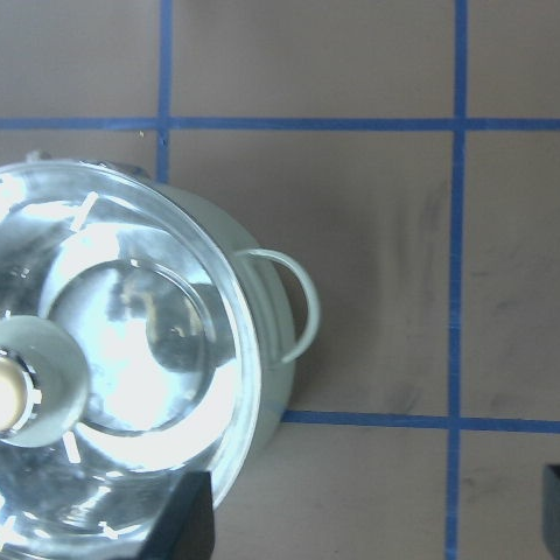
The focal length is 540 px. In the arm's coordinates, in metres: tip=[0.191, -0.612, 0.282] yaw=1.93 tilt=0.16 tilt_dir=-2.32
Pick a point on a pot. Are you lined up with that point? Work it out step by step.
Pot: pixel (128, 343)
Where the gripper would land: (374, 370)
Error right in the picture: about -0.176 m
Error up in the picture: about 0.027 m
Picture right, in the arm's axes = (cos(yaw), sin(yaw)) = (cos(1.93), sin(1.93)) = (-0.352, 0.936)
Picture up, in the arm's axes = (-sin(yaw), cos(yaw)) = (-0.936, -0.352)
Move = error right * picture right + error up * picture up = -0.176 * (-0.352, 0.936) + 0.027 * (-0.936, -0.352) = (0.037, -0.174) m
Target = tip + move = (0.191, -0.612) + (0.037, -0.174) = (0.228, -0.786) m
Distance to move = sqrt(0.037^2 + (-0.174)^2) = 0.178 m
Lined up (within 0.02 m)? 0.178 >= 0.02, so no
